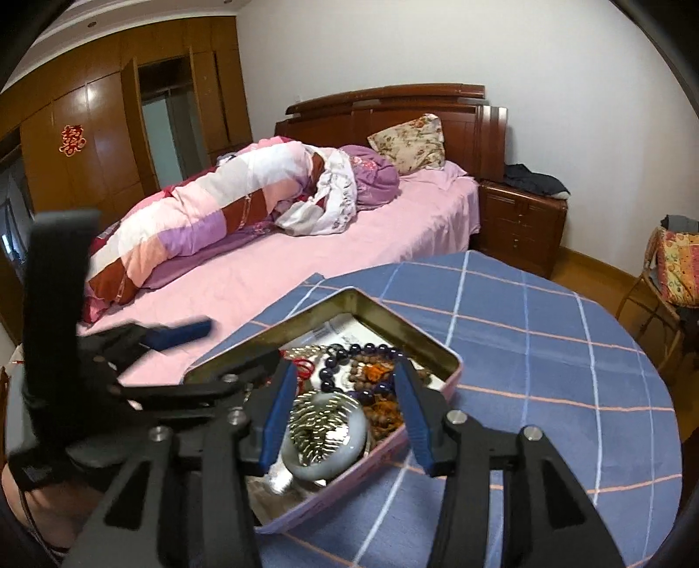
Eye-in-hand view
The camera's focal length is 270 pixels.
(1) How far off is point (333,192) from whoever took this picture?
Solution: 91.5 centimeters.
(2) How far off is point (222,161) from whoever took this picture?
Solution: 111.1 centimeters.
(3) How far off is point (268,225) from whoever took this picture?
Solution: 93.4 centimeters.
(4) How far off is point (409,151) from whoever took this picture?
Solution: 132.7 centimeters.
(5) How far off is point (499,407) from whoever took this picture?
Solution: 19.5 centimeters.
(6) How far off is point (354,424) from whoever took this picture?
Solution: 16.5 centimeters.
